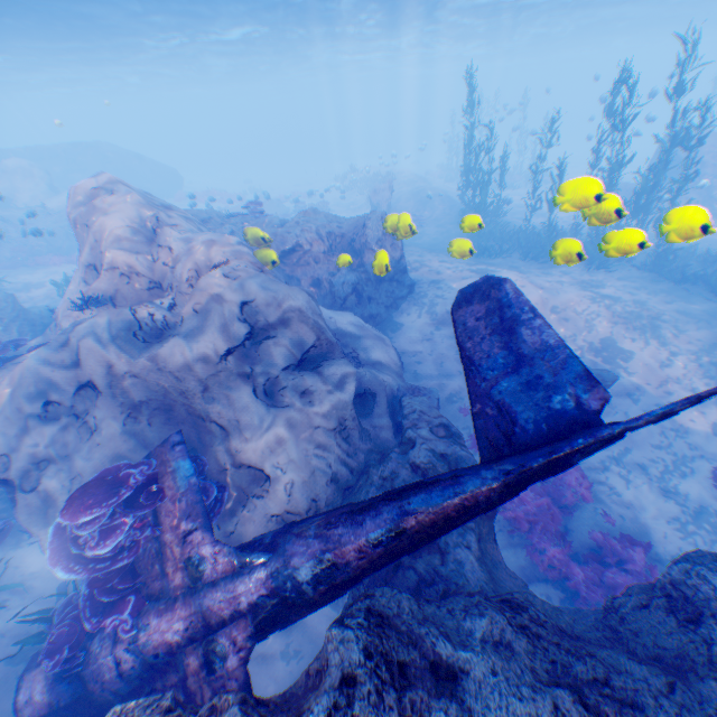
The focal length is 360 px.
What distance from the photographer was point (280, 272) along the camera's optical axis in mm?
9812

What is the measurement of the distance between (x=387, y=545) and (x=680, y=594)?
3630 mm

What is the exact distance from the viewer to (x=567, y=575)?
7.79m

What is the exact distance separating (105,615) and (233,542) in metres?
1.85

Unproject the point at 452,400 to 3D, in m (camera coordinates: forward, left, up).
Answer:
(11.03, -2.88, -1.29)

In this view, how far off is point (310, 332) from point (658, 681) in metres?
6.57

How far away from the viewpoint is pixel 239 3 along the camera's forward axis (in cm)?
2114

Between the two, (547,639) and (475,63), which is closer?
(547,639)

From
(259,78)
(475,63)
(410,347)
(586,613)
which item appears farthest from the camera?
(475,63)

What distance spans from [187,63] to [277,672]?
166 ft

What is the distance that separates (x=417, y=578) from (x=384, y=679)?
6.49 feet

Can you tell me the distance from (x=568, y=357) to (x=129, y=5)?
2917 centimetres

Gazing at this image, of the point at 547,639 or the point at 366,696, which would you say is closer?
the point at 366,696

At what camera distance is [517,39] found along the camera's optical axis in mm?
40375

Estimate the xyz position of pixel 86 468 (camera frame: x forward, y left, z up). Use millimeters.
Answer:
(6676, 5059, -2055)

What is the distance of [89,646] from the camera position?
514 cm

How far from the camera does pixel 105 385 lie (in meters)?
6.83

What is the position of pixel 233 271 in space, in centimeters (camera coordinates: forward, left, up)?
(746, 260, 181)

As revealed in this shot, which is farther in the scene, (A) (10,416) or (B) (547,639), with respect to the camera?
(A) (10,416)

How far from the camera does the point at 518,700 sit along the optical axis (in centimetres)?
305

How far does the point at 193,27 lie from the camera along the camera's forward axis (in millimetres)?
25031

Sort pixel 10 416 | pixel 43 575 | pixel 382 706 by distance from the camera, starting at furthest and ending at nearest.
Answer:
pixel 43 575
pixel 10 416
pixel 382 706

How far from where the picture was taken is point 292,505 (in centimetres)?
613
